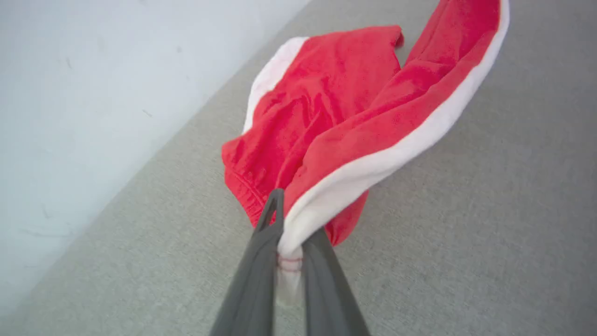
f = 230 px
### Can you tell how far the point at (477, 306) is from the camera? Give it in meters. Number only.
0.149

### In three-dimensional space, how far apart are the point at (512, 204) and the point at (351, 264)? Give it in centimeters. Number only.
13.8

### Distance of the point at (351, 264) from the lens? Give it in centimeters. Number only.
17.1

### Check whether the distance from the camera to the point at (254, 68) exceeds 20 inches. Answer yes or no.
No

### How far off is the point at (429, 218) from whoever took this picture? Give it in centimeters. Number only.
17.8

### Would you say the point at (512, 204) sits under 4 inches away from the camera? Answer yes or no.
No

